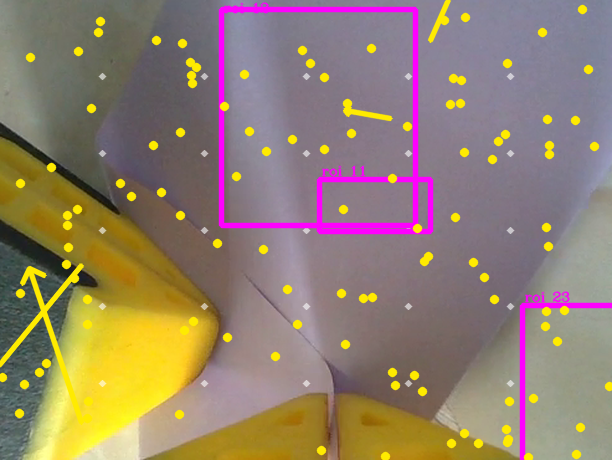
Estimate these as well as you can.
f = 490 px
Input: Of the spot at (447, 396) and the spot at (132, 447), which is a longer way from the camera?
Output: the spot at (132, 447)
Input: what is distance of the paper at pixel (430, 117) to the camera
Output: 8.8 cm
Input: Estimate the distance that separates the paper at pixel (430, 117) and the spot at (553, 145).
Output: 2.2 cm
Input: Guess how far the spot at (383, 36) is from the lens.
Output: 9.1 cm
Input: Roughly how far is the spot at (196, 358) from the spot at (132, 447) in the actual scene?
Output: 3.9 cm
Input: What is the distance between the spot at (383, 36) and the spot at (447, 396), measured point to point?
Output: 6.8 cm
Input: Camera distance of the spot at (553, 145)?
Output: 7.9 cm
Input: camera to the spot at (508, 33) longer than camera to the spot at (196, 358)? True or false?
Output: false
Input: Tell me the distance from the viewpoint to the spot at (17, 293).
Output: 7.0 cm
